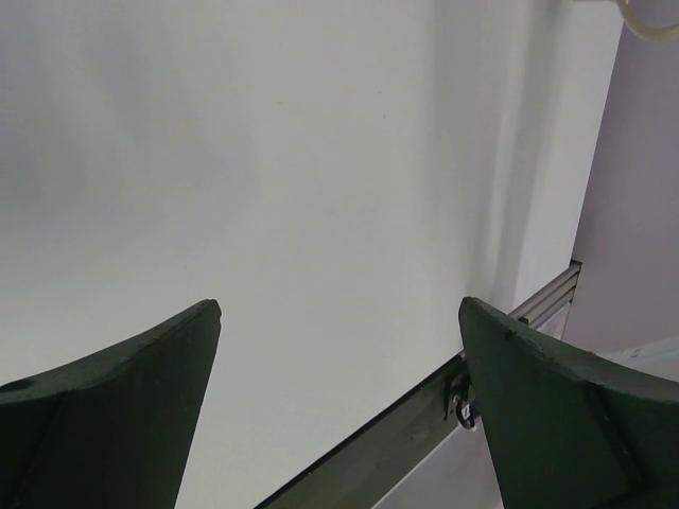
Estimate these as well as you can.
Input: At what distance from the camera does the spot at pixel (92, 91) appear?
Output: 172 mm
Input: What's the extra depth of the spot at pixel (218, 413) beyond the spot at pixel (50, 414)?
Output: 207 mm
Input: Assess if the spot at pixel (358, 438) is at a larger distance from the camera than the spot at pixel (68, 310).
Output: Yes
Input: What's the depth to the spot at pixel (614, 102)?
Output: 615 mm
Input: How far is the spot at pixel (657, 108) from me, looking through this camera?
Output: 585 mm
